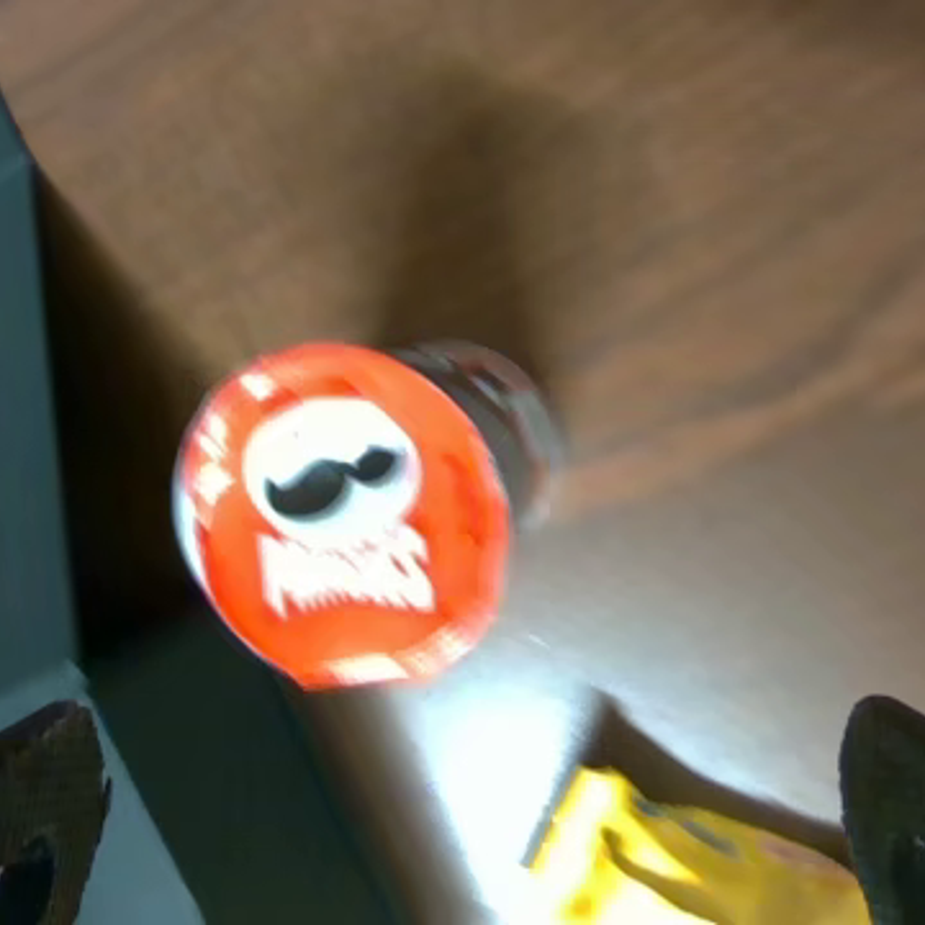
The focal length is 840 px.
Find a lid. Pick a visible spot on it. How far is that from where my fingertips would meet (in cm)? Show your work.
Where the fingertips would meet: at (458, 764), depth ≈ 9.5 cm
Lid: at (340, 499), depth ≈ 16.8 cm
Ahead = object depth − fingertip depth = 16.8 − 9.5 = 7.3 cm
Right of the fingertips ≈ -2.4 cm
Down from the fingertips ≈ -2.6 cm
Total distance = √(ahead² + right² + down²) = √(7.3² + (-2.4)² + (-2.6)²) = 8.1 cm
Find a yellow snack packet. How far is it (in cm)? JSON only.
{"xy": [641, 862], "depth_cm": 25.4}
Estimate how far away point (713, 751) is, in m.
0.261
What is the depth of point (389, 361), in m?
0.160
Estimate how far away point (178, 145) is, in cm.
27.2
